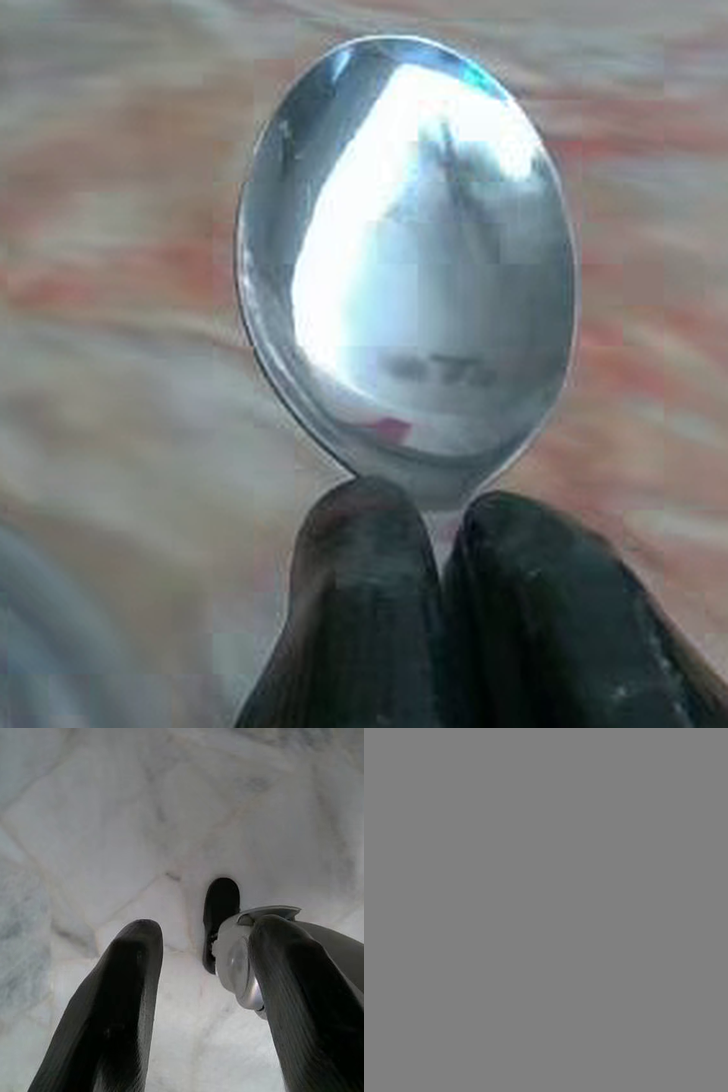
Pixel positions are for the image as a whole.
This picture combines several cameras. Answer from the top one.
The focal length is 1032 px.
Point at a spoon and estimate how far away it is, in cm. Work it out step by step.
Location: (409, 263)
Edges: (269, 124), (552, 407)
Span in the image = sqrt((552 - 269)**2 + (407 - 124)**2) = 400 px
Actual span ~ 4.8 cm
Distance from the camera = focal length * actual span / span in the image = 1032 * 4.8 / 400 = 12.4 cm
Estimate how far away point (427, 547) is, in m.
0.087
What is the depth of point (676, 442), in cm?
25.7
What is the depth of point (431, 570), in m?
0.081
